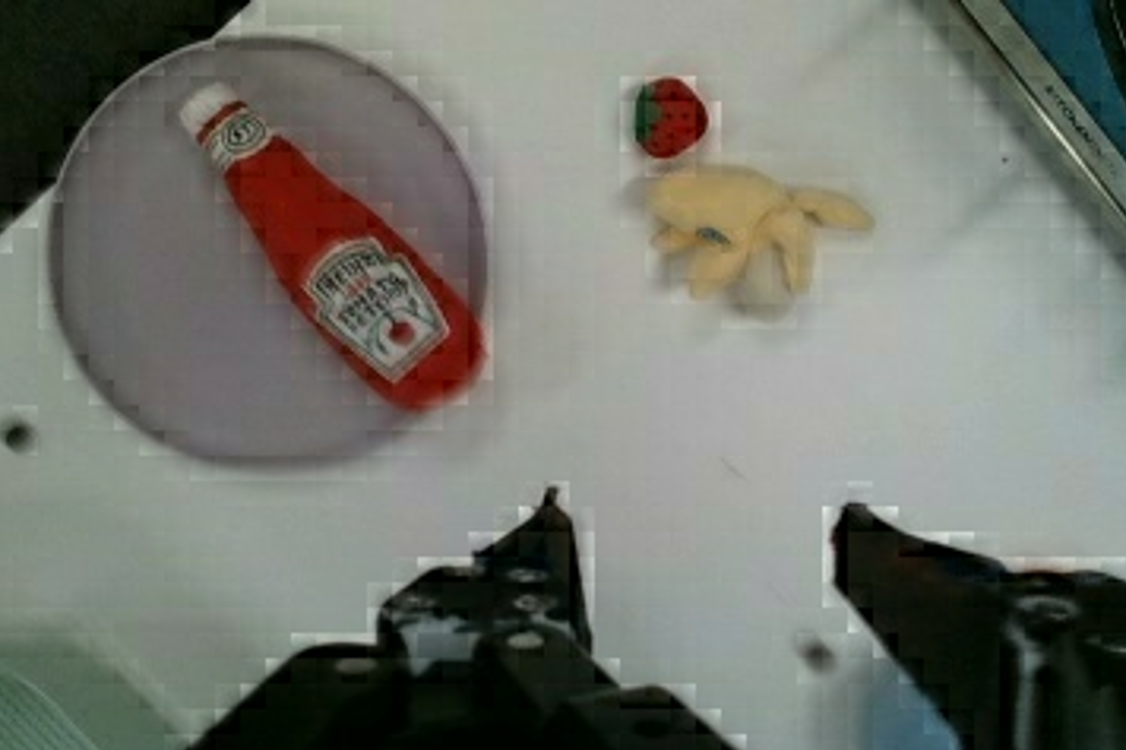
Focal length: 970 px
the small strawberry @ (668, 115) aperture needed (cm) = 4.0
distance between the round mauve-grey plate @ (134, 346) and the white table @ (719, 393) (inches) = 13.0
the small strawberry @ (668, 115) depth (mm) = 543
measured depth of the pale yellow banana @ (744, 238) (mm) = 540
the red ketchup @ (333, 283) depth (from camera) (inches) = 19.4
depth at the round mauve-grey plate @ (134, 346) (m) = 0.538
